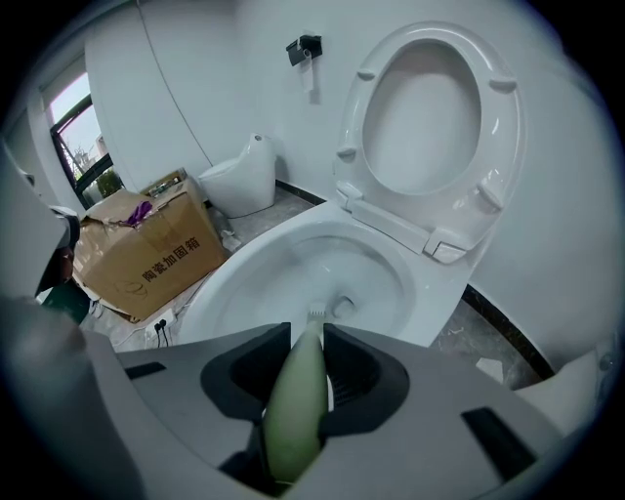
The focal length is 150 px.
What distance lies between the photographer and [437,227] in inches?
8.49

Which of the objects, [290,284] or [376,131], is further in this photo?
[290,284]

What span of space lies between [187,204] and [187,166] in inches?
45.42

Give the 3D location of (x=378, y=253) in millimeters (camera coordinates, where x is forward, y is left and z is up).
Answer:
(314, -157, 0)

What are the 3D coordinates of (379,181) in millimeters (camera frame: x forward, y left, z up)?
(251, -135, 139)

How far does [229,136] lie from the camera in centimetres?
121.6

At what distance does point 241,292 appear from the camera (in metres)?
0.279

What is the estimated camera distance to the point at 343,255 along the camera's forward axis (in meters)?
0.419

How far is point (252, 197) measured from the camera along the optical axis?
1.149 metres

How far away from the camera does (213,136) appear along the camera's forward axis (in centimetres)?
113.5

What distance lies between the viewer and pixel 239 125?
120.2 cm

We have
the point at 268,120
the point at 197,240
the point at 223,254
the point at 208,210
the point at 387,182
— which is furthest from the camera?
the point at 208,210

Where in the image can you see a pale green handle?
[296, 396]

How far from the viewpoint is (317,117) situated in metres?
0.700

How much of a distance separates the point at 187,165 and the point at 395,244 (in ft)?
6.295

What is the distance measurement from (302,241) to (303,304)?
0.180 metres

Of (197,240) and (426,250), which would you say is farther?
(197,240)

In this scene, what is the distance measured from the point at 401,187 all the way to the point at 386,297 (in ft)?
0.835
